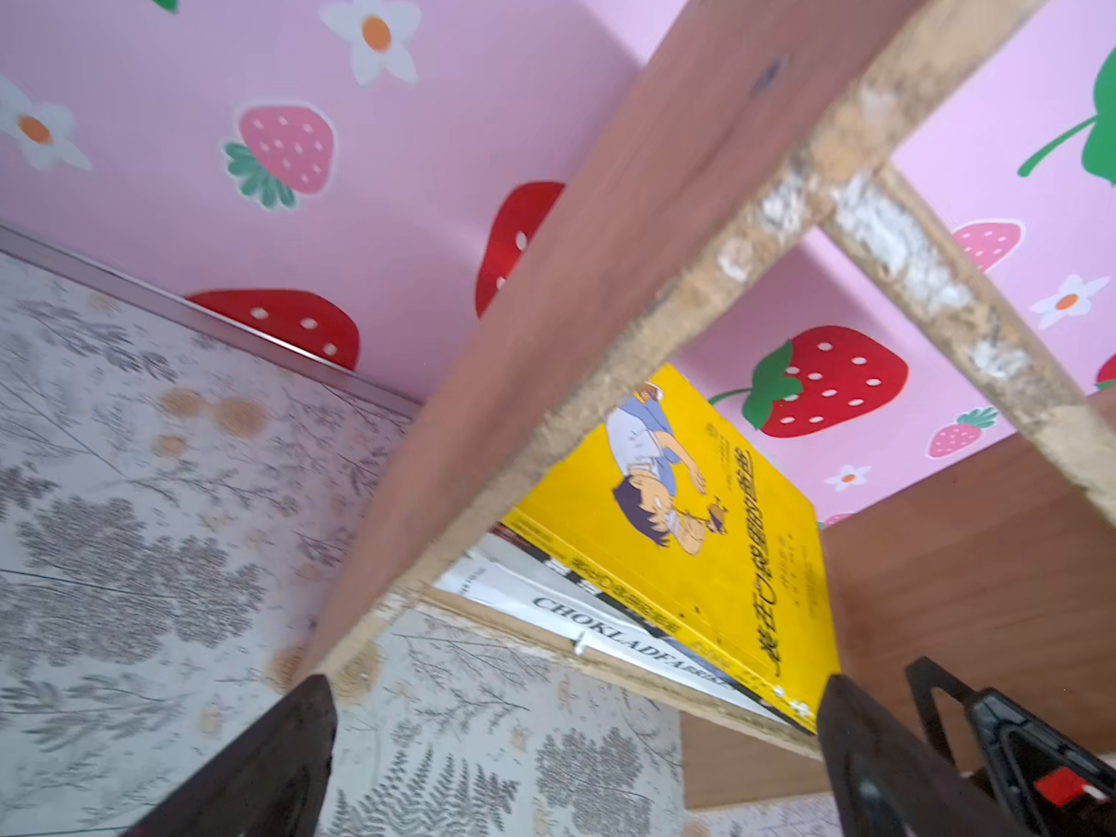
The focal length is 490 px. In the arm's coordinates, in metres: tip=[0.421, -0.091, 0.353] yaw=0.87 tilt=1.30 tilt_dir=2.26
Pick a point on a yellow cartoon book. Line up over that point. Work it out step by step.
Yellow cartoon book: pixel (666, 513)
Going straight down, the gripper lands: below the picture
Offset right in the picture ≈ 0.091 m
Offset up in the picture ≈ 0.108 m
Picture right, in the arm's axes = (cos(yaw), sin(yaw)) = (cos(0.87), sin(0.87)) = (0.645, 0.764)
Picture up, in the arm's axes = (-sin(yaw), cos(yaw)) = (-0.764, 0.645)
Move = offset right × picture right + offset up × picture up = 0.091 × (0.645, 0.764) + 0.108 × (-0.764, 0.645) = (-0.024, 0.139) m
New position = tip + move = (0.421, -0.091) + (-0.024, 0.139) = (0.397, 0.048) m
Length of the move = √((-0.024)² + 0.139²) = 0.141 m
Lined up before the move (within 0.02 m)? 0.141 ≥ 0.02, so no
